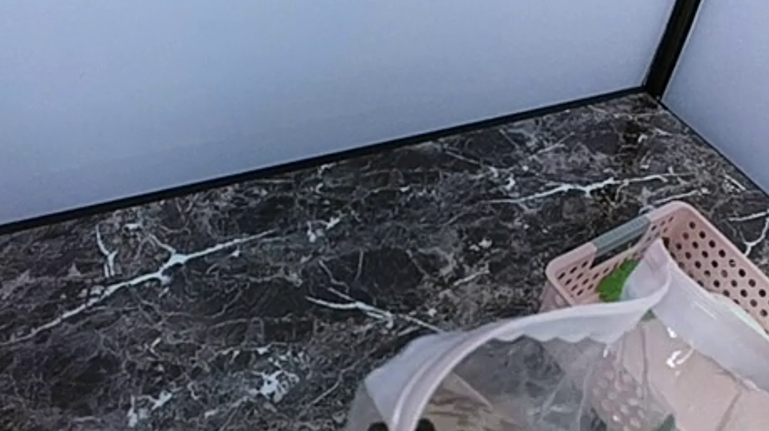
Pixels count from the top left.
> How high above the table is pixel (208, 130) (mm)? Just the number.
51
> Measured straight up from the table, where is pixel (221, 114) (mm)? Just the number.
69
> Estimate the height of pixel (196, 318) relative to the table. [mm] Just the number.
0
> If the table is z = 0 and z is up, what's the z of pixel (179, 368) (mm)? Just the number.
0
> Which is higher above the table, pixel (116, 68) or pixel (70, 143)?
pixel (116, 68)
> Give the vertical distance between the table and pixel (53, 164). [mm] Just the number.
49
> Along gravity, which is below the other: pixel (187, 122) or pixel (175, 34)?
pixel (187, 122)
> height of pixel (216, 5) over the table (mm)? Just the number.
193
